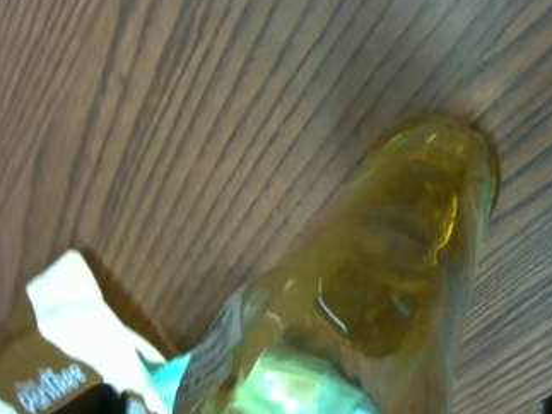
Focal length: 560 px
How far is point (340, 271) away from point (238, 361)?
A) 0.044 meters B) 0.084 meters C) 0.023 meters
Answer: C
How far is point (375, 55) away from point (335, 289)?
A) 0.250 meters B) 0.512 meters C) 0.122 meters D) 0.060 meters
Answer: C
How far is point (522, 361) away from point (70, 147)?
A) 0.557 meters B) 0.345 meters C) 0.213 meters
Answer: C
